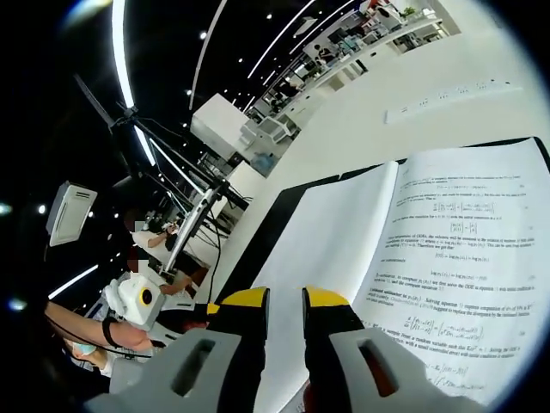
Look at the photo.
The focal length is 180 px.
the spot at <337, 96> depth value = 67.3 cm
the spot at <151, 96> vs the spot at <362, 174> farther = the spot at <151, 96>
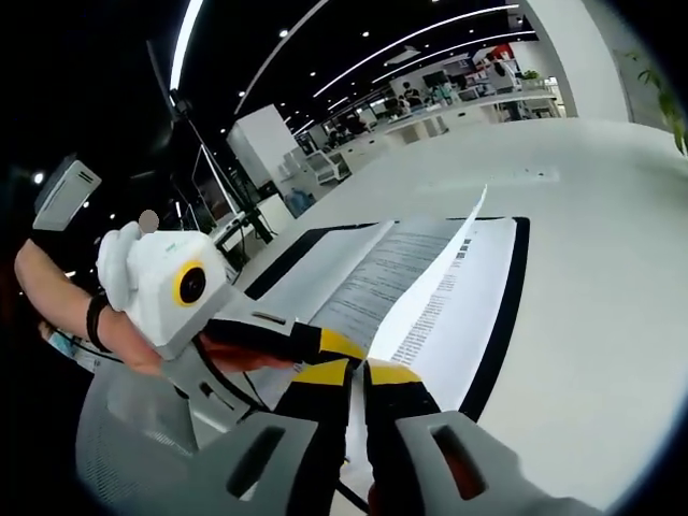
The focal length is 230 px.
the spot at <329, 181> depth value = 335.9 cm
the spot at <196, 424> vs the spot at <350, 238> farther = the spot at <350, 238>
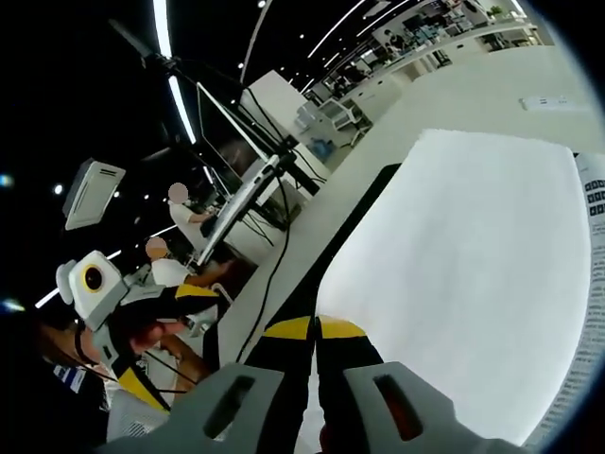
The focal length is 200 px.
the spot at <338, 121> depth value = 283.7 cm
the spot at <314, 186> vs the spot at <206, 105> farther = the spot at <314, 186>
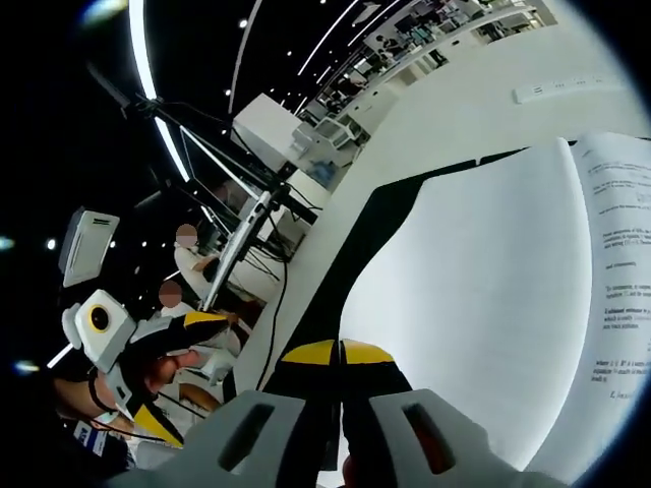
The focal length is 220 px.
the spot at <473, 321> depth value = 10.6 cm
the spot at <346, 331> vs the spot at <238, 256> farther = the spot at <238, 256>
